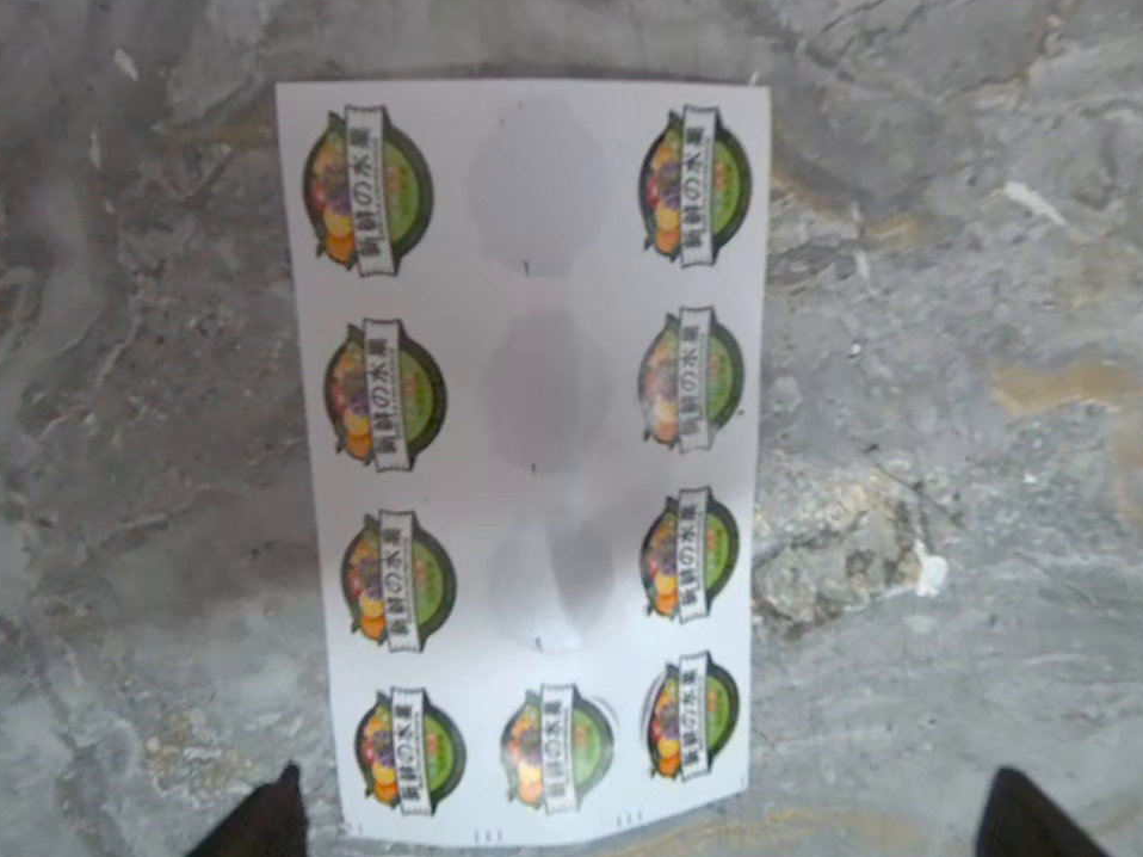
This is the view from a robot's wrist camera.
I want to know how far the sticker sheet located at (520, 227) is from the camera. 0.12 meters.
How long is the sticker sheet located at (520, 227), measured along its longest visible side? 0.12 meters.
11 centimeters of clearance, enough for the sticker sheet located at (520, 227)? Yes.
